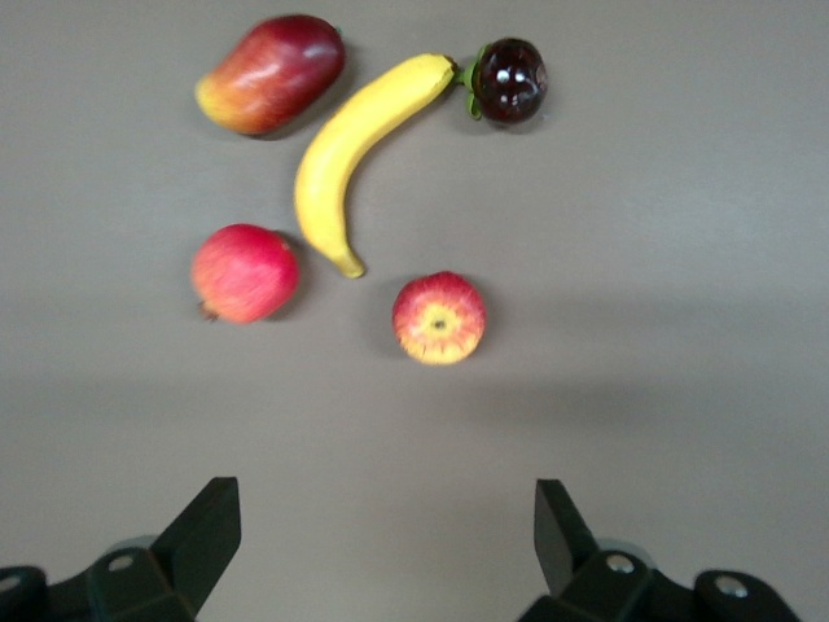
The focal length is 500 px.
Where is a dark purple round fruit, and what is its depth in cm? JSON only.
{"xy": [511, 71], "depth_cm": 36.4}
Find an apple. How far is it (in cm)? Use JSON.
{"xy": [438, 311], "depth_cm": 38.0}
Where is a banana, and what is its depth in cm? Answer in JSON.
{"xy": [412, 83], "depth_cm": 38.4}
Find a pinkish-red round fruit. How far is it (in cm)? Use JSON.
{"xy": [246, 268], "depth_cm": 37.3}
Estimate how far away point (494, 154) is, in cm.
42.2
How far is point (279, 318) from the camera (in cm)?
44.6
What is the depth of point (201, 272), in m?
0.38
